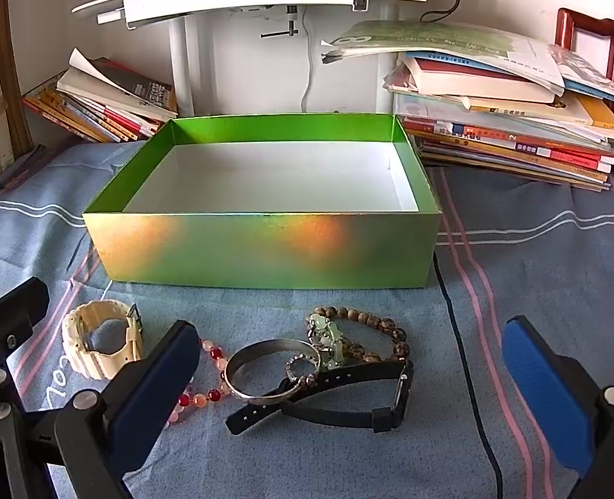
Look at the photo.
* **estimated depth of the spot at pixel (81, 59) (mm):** 417
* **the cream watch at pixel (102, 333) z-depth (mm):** 252
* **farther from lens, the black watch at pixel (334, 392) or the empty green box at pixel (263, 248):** empty green box
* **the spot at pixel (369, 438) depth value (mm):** 189
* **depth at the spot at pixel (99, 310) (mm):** 249
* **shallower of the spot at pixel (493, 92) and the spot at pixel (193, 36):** spot at pixel (493, 92)
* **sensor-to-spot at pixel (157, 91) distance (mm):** 568
